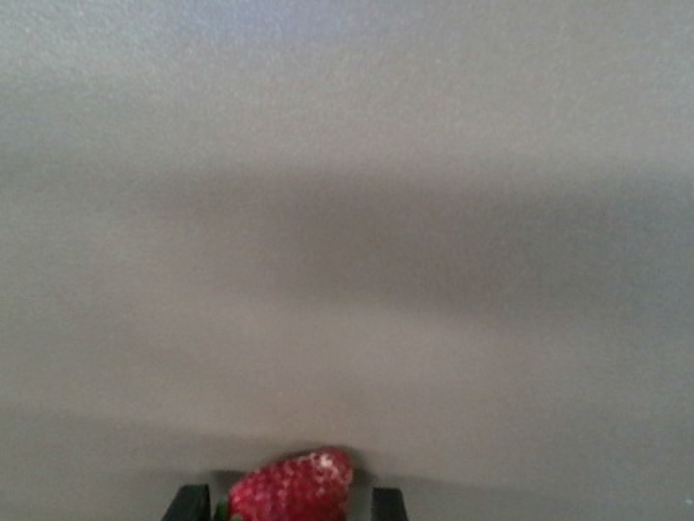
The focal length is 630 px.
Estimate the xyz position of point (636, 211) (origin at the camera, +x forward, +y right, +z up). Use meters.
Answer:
(0.142, 0.065, 0.011)

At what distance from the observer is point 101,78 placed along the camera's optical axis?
138 millimetres

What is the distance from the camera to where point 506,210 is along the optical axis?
0.143 m

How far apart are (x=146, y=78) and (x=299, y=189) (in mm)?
41

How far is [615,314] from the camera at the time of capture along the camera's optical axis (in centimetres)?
14.7

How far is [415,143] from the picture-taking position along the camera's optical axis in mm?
140

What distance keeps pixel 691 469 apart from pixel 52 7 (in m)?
0.185

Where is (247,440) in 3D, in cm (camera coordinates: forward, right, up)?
(15.7, -2.5, -4.6)

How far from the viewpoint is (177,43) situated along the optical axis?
13.6 centimetres

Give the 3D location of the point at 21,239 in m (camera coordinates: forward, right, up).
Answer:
(0.147, -0.077, 0.005)

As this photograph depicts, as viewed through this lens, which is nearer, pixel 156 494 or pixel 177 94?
pixel 177 94

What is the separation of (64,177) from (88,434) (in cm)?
6.5

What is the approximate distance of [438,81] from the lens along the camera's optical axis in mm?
137

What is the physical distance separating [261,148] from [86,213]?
1.73 inches

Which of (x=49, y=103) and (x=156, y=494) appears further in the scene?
(x=156, y=494)

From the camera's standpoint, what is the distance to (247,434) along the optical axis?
0.514 ft

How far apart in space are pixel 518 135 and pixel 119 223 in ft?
0.303

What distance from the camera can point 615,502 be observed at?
0.158 m

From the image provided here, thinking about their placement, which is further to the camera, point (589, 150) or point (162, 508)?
point (162, 508)

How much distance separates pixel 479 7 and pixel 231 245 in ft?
0.244

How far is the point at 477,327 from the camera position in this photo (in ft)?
0.489
